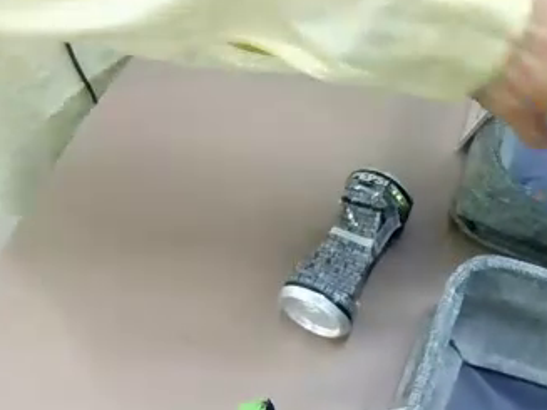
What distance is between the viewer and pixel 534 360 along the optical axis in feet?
1.20

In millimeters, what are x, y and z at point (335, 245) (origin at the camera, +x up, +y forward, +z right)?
(-26, 393, 40)

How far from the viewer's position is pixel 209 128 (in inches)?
19.60

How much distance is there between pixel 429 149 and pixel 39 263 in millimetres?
322

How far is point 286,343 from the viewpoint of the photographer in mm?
400

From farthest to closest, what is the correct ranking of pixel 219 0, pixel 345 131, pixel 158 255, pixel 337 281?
pixel 345 131 → pixel 158 255 → pixel 337 281 → pixel 219 0

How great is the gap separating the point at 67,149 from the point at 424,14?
1.123 feet

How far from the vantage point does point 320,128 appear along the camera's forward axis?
0.49 m

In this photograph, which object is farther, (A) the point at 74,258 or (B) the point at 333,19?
(A) the point at 74,258

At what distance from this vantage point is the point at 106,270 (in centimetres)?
43.3

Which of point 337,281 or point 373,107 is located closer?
point 337,281

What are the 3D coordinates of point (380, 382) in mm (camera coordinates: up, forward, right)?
(-118, 383, 69)

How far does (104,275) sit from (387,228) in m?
0.21

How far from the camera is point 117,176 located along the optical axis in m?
0.48

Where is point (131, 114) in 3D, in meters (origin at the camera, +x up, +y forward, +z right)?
(0.078, 0.510, -0.124)

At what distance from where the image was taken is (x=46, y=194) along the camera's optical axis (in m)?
0.47

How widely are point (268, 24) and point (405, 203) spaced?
18.9 centimetres

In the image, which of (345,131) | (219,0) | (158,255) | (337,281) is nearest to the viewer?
(219,0)

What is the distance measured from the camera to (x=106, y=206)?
1.513 feet

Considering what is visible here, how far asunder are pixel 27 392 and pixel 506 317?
1.081ft

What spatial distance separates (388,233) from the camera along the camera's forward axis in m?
0.41

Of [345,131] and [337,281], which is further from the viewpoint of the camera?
[345,131]

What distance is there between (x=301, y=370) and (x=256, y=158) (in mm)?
176
